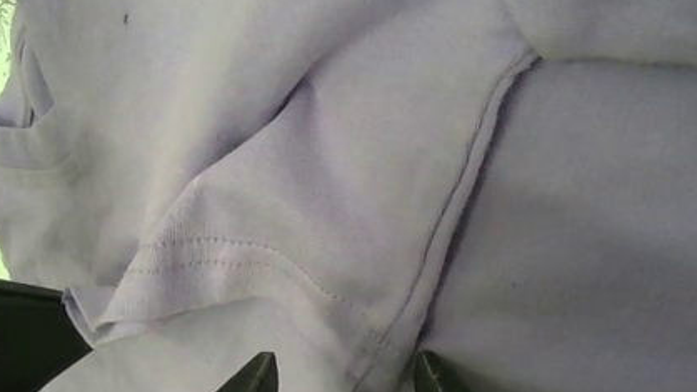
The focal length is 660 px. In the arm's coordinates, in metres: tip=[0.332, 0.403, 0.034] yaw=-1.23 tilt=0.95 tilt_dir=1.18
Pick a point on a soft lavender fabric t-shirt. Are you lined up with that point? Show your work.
Soft lavender fabric t-shirt: at (541, 132)
Going straight down, the gripper lands at: (373, 355)
Gap right in the image ≈ 0.038 m
Gap up in the image ≈ 0.053 m
Image right, in the arm's axes = (cos(yaw), sin(yaw)) = (cos(-1.23), sin(-1.23)) = (0.334, -0.942)
Image up, in the arm's axes = (-sin(yaw), cos(yaw)) = (0.942, 0.334)
Move = gap right * image right + gap up * image up = 0.038 * (0.334, -0.942) + 0.053 * (0.942, 0.334) = (0.063, -0.018) m
Target = tip + move = (0.332, 0.403) + (0.063, -0.018) = (0.395, 0.385) m
Distance to move = sqrt(0.063^2 + (-0.018)^2) = 0.066 m
Lined up (within 0.02 m)? 0.066 >= 0.02, so no
